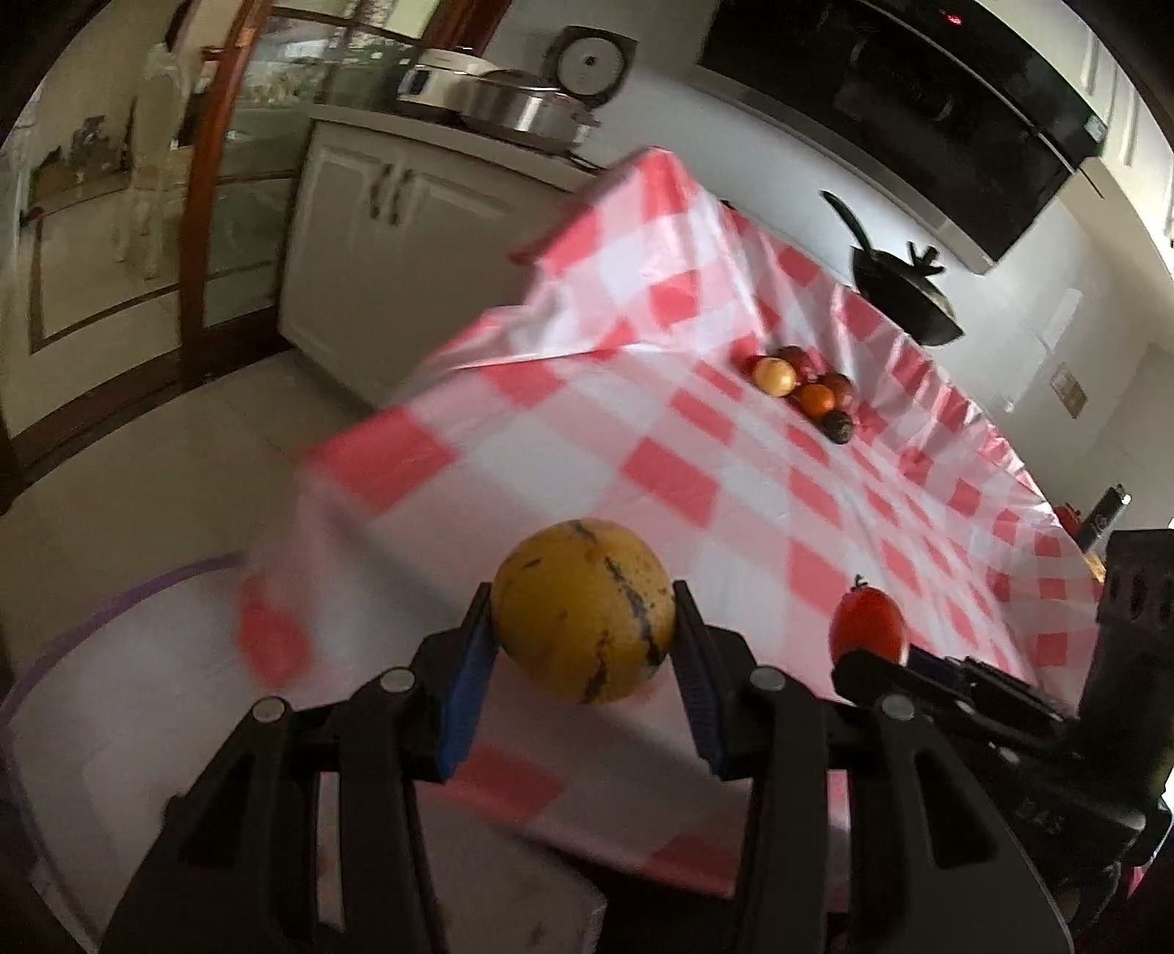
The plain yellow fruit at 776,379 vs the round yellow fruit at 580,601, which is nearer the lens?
The round yellow fruit
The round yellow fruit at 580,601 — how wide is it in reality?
4.3 cm
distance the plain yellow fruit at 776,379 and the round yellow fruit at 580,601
45.6 cm
